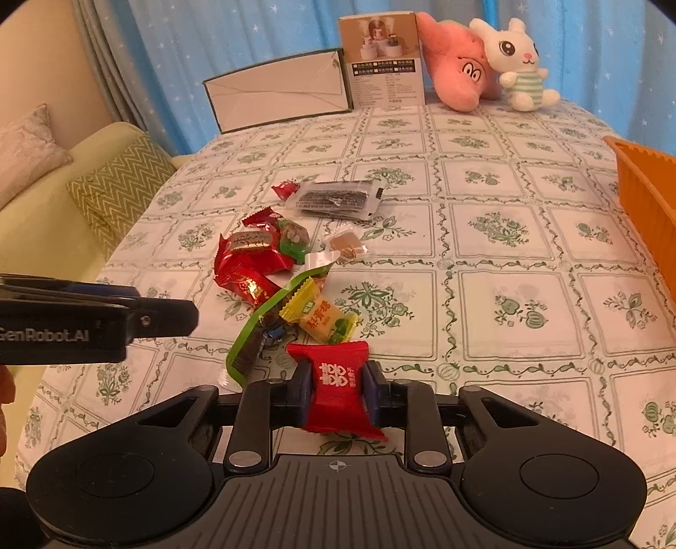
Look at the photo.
Question: What's the distance to the yellow candy near column 324, row 317 from the camera position? Reply in plain English.
Answer: The yellow candy near column 324, row 317 is at a depth of 19.6 cm.

Question: depth check: the spot at pixel column 469, row 237 vs the red candy near column 338, row 387, which is farther
Reply in plain English.
Answer: Of the pair the spot at pixel column 469, row 237 and the red candy near column 338, row 387, the one farther out is the spot at pixel column 469, row 237.

Question: Which is the closer of the two, the spot at pixel column 157, row 280 or the spot at pixel column 567, row 354? Reply in plain English.
Answer: Checking the spot at pixel column 157, row 280 against the spot at pixel column 567, row 354, the one with less depth is the spot at pixel column 567, row 354.

Question: Check whether the distance from the camera to the spot at pixel column 91, row 235 exceeds 60 cm.
Answer: yep

Question: What's the length of the vector from the red candy near column 338, row 387 to the yellow candy near column 324, row 317? Reply in plain English.
Answer: Measured in 3D, the distance from the red candy near column 338, row 387 to the yellow candy near column 324, row 317 is 7.6 cm.

Question: Measure how far the spot at pixel column 157, row 280 and the spot at pixel column 128, row 364 are from each other. Reply in plain English.
Answer: The actual distance between the spot at pixel column 157, row 280 and the spot at pixel column 128, row 364 is close to 9.7 cm.

Question: Between the spot at pixel column 567, row 354 and the spot at pixel column 91, row 235, how far is it? Reply in plain English.
Answer: Measured point to point, the spot at pixel column 91, row 235 and the spot at pixel column 567, row 354 are 139.1 cm apart.

Question: please estimate depth for the spot at pixel column 352, row 96
Reply in plain English.
Answer: The distance between the lens and the spot at pixel column 352, row 96 is 50.2 cm.

